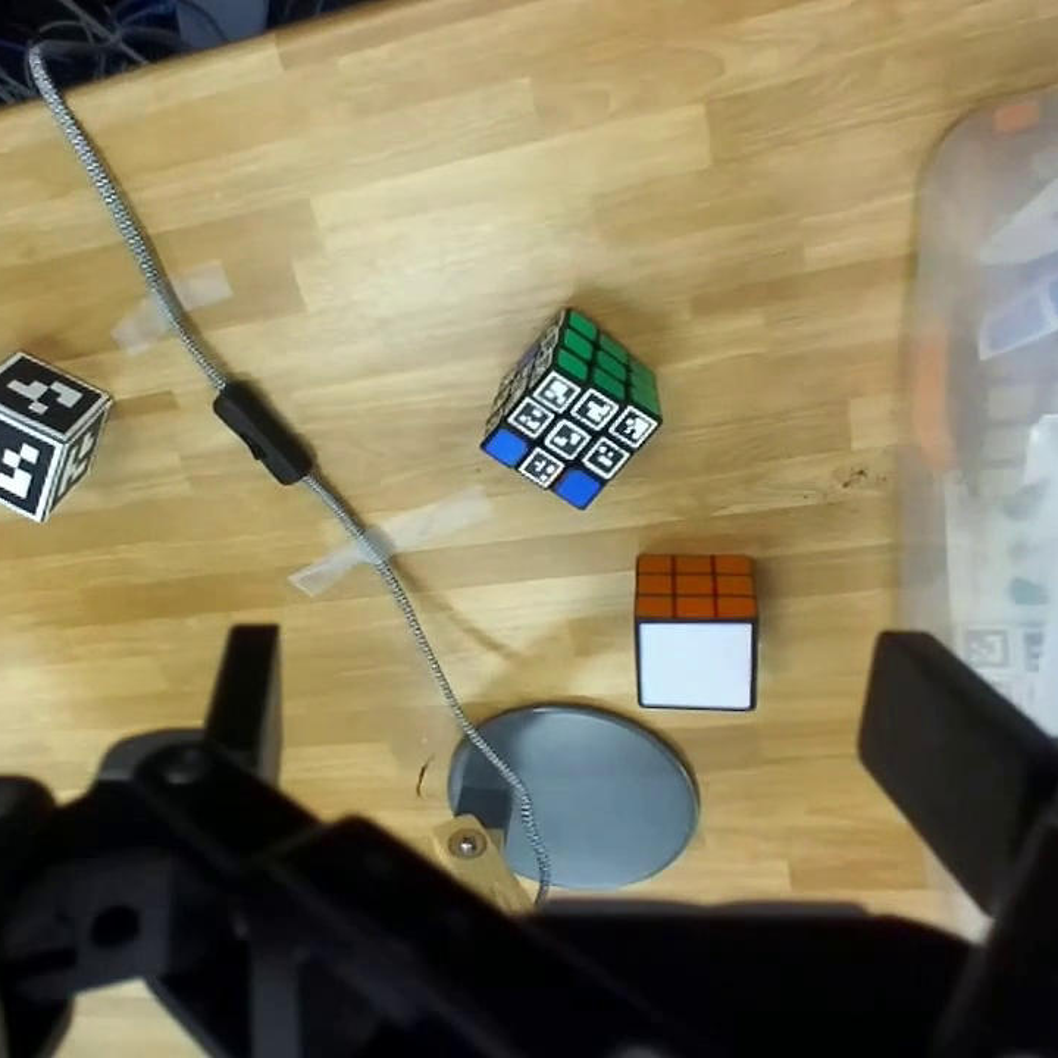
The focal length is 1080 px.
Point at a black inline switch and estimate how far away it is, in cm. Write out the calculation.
Position in the image: (240, 406)
Edges: (224, 388), (303, 477)
Span in the image = sqrt((303 - 224)^2 + (477 - 388)^2) = 119 px
Actual span ≈ 6.0 cm
Depth = focal length * actual span / span in the image = 1080 * 6.0 / 119 = 54.5 cm
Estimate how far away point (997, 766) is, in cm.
12.7
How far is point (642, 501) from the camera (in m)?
0.546
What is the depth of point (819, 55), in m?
0.428
